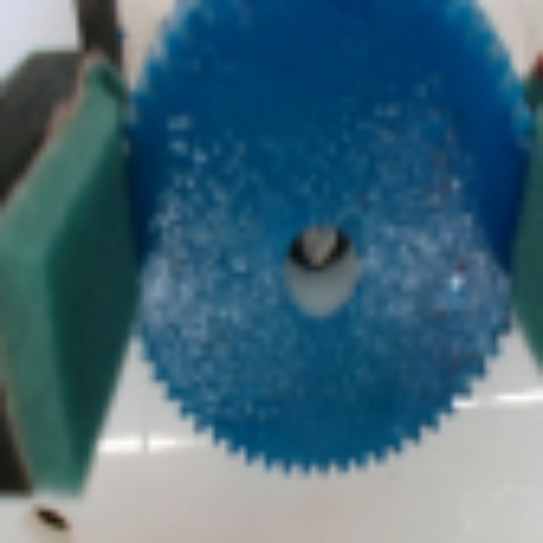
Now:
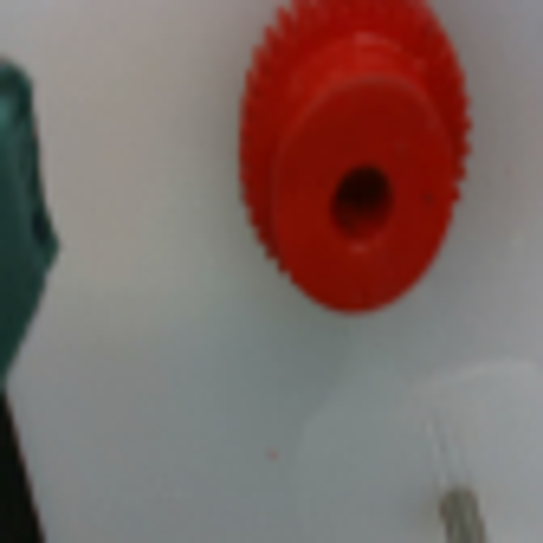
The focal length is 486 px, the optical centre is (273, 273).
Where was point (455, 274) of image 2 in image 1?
out of view
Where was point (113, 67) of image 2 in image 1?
out of view
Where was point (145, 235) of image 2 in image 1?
out of view
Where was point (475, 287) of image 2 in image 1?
out of view
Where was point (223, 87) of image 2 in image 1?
out of view
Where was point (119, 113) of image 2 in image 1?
out of view
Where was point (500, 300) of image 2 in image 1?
out of view
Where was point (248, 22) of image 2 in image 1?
out of view
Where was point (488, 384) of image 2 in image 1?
out of view
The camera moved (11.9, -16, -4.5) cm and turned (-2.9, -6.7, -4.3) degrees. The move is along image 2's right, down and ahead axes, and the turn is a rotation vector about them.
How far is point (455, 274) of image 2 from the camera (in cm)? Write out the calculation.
Same point in image 1: out of view, so can't triangulate
Depth by eye ~ 22.3 cm
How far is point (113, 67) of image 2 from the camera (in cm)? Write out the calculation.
Same point in image 1: out of view, so can't triangulate
Depth by eye ~ 19.3 cm
